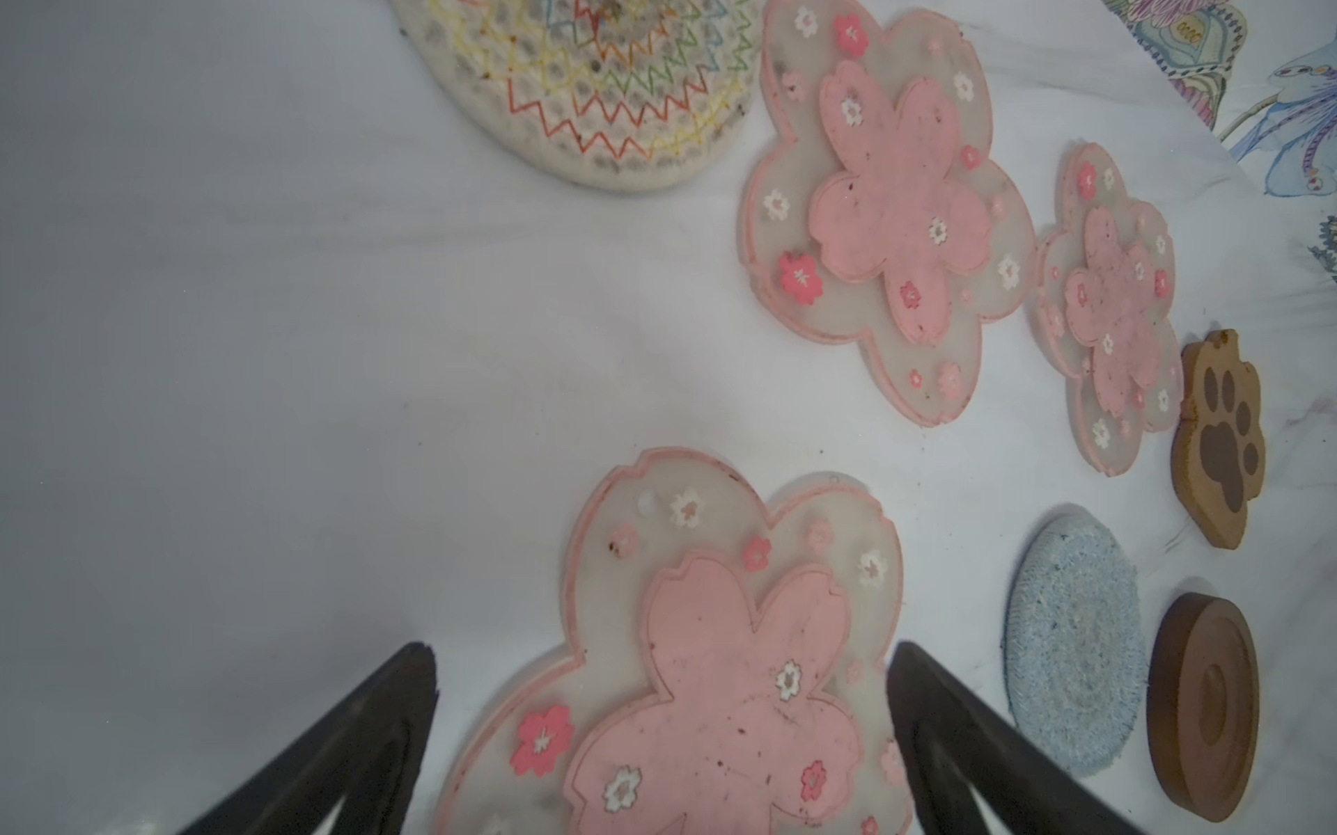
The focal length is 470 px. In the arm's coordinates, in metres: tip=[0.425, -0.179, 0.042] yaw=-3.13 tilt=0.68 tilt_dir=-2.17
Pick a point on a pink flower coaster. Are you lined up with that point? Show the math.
Pink flower coaster: at (888, 236)
Spot straight below the gripper: (604, 621)
Gap right in the picture ≈ 0.108 m
Gap up in the picture ≈ 0.116 m
Picture right, in the arm's axes = (cos(yaw), sin(yaw)) = (cos(-3.13), sin(-3.13)) = (-1.000, -0.012)
Picture up, in the arm's axes = (-sin(yaw), cos(yaw)) = (0.012, -1.000)
Move = gap right · picture right + gap up · picture up = 0.108 · (-1.000, -0.012) + 0.116 · (0.012, -1.000) = (-0.107, -0.117) m
Goal = tip + move = (0.425, -0.179) + (-0.107, -0.117) = (0.318, -0.296) m
Length of the move = √((-0.107)² + (-0.117)²) = 0.159 m
Lined up (within 0.02 m)? 0.159 ≥ 0.02, so no
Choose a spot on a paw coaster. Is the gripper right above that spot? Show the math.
Paw coaster: at (1218, 456)
Spot straight below the gripper: (604, 621)
Gap right in the picture ≈ 0.384 m
Gap up in the picture ≈ 0.036 m
Picture right, in the arm's axes = (cos(yaw), sin(yaw)) = (cos(-3.13), sin(-3.13)) = (-1.000, -0.012)
Picture up, in the arm's axes = (-sin(yaw), cos(yaw)) = (0.012, -1.000)
Move = gap right · picture right + gap up · picture up = 0.384 · (-1.000, -0.012) + 0.036 · (0.012, -1.000) = (-0.384, -0.041) m
Goal = tip + move = (0.425, -0.179) + (-0.384, -0.041) = (0.041, -0.220) m
Length of the move = √((-0.384)² + (-0.041)²) = 0.386 m
Lined up (within 0.02 m)? 0.386 ≥ 0.02, so no
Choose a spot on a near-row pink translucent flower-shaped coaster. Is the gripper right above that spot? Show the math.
Near-row pink translucent flower-shaped coaster: at (1107, 256)
Spot straight below the gripper: (604, 621)
Gap right in the picture ≈ 0.273 m
Gap up in the picture ≈ 0.135 m
Picture right, in the arm's axes = (cos(yaw), sin(yaw)) = (cos(-3.13), sin(-3.13)) = (-1.000, -0.012)
Picture up, in the arm's axes = (-sin(yaw), cos(yaw)) = (0.012, -1.000)
Move = gap right · picture right + gap up · picture up = 0.273 · (-1.000, -0.012) + 0.135 · (0.012, -1.000) = (-0.271, -0.138) m
Goal = tip + move = (0.425, -0.179) + (-0.271, -0.138) = (0.154, -0.317) m
Length of the move = √((-0.271)² + (-0.138)²) = 0.304 m
Lined up (within 0.02 m)? 0.304 ≥ 0.02, so no
